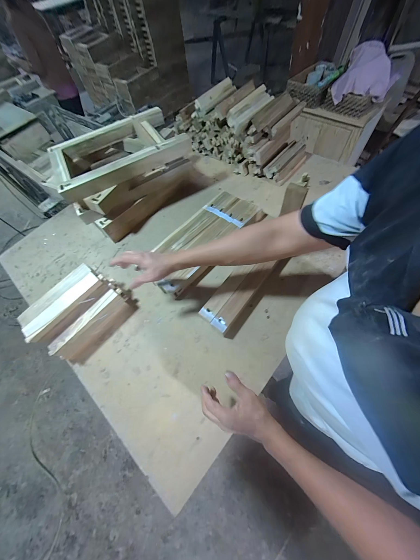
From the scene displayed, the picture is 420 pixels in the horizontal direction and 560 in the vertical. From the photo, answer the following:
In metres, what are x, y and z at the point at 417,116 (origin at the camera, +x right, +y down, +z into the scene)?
(1.579, -1.242, 1.523)

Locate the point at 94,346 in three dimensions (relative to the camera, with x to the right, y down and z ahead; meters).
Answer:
(-0.345, 0.200, 0.600)

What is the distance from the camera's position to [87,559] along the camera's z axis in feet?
3.125

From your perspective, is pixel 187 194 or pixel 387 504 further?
pixel 187 194

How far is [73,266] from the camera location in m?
0.764

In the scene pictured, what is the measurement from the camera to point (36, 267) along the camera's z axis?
2.564 feet

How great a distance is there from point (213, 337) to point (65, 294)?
0.429m

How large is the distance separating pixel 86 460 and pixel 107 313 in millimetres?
1120

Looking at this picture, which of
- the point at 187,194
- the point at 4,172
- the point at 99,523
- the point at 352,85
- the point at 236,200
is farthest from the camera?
the point at 4,172

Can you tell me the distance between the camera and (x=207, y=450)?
459 mm

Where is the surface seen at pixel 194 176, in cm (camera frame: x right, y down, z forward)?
(-6.9, -47.0, 91.1)

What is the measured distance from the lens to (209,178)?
92.3cm

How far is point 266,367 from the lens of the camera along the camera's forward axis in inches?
20.82

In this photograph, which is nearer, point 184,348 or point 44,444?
point 184,348

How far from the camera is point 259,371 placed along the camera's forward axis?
52.5 cm

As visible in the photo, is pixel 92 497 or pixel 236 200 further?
pixel 92 497

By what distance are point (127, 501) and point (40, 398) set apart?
0.821 m

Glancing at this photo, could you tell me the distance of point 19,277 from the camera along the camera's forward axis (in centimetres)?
77.2

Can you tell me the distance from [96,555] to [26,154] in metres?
2.405

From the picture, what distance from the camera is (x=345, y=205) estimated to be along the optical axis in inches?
11.51

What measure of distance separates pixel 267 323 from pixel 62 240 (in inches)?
34.31

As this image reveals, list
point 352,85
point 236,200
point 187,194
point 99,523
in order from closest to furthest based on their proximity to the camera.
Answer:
point 236,200 → point 187,194 → point 99,523 → point 352,85

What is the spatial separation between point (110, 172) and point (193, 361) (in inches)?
24.96
